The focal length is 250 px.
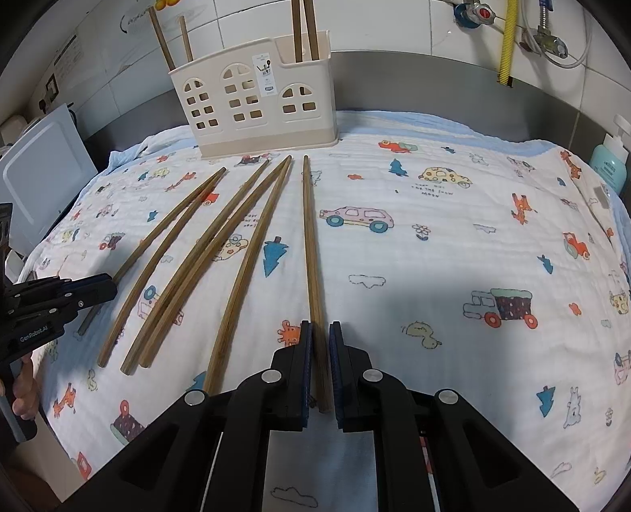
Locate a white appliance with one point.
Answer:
(41, 171)

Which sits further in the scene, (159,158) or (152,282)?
(159,158)

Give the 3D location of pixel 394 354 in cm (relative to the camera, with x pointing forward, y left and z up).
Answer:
(11.4, -4.0, -5.0)

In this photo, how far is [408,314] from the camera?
128 millimetres

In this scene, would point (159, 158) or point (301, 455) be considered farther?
point (159, 158)

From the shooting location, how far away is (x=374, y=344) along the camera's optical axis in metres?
0.120

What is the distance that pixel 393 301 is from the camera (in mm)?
135

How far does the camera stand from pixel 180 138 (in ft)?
1.238

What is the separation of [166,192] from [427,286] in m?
0.302

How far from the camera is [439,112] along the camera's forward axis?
0.993ft

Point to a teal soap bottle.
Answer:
(607,159)

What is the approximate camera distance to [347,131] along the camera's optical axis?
0.300m

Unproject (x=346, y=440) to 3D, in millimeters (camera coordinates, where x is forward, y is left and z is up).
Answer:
(89, -14, -84)

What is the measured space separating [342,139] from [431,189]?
14.1cm

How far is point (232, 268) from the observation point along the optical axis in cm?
16.4

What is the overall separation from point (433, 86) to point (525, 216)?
242 millimetres

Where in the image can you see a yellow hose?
(507, 38)

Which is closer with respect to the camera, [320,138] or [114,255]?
[114,255]

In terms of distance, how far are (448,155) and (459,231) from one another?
5.24 inches

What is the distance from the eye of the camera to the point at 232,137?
27.4cm
